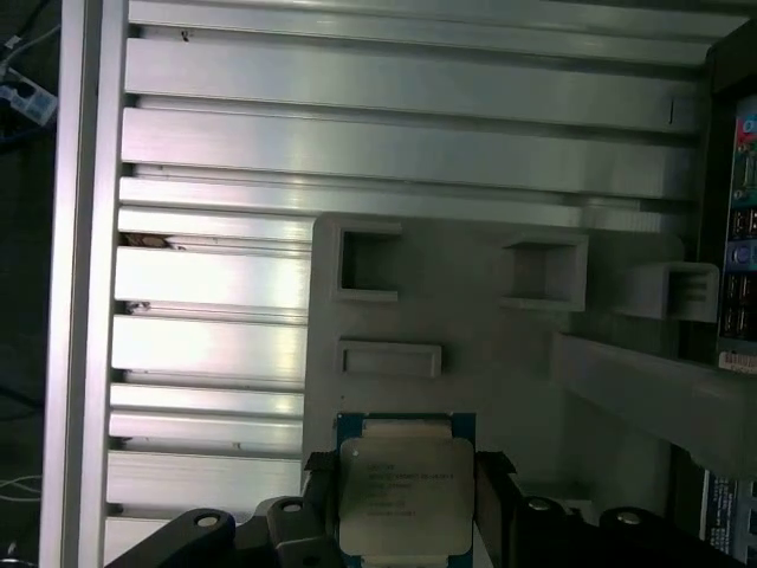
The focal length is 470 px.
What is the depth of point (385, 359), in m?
0.254
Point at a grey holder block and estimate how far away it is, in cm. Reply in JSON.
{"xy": [545, 263], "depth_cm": 26.6}
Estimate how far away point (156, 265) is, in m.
0.267
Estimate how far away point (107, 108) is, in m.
0.263
